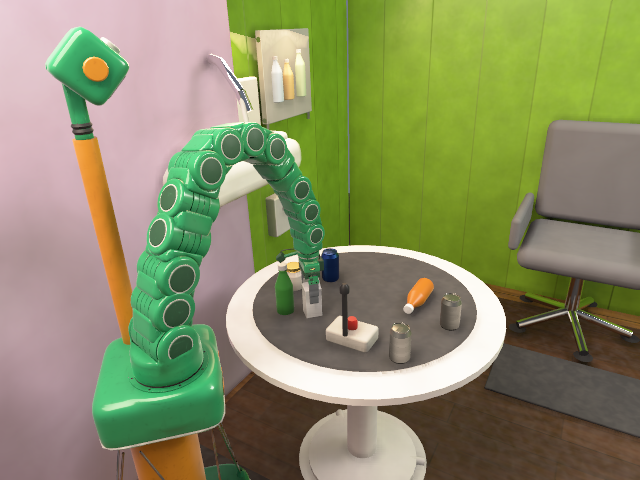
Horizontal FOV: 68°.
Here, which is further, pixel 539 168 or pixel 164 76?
pixel 539 168

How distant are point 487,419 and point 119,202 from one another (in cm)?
176.8

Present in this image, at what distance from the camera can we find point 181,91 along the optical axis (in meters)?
1.71

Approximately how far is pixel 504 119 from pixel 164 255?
235.2cm

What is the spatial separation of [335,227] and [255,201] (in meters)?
1.00

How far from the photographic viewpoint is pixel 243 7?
85.58 inches

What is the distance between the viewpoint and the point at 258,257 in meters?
2.63

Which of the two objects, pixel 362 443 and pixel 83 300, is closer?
pixel 83 300

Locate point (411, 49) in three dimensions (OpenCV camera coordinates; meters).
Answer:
(0.557, -1.161, 2.877)

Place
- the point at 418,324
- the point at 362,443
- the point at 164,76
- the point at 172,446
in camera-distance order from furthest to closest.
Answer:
the point at 362,443 > the point at 164,76 > the point at 418,324 > the point at 172,446

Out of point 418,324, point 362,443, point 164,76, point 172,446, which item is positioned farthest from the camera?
point 362,443

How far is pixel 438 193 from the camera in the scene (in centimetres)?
313.5

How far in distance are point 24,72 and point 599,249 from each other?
2.50m

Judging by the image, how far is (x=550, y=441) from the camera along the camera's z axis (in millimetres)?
1980

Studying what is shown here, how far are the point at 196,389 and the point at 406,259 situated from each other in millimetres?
1061

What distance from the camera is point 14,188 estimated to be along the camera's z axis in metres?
1.27

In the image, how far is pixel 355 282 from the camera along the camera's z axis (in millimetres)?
1749

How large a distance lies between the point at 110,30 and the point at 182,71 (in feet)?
1.00

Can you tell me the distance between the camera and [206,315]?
2.06 metres

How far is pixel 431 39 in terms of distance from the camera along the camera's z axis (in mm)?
2798

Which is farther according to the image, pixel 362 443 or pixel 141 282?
pixel 362 443

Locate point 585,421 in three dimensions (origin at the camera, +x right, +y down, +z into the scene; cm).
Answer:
(116.4, 79.6, 207.1)

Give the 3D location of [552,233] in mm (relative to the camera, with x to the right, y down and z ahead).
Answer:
(1261, -35, 2562)
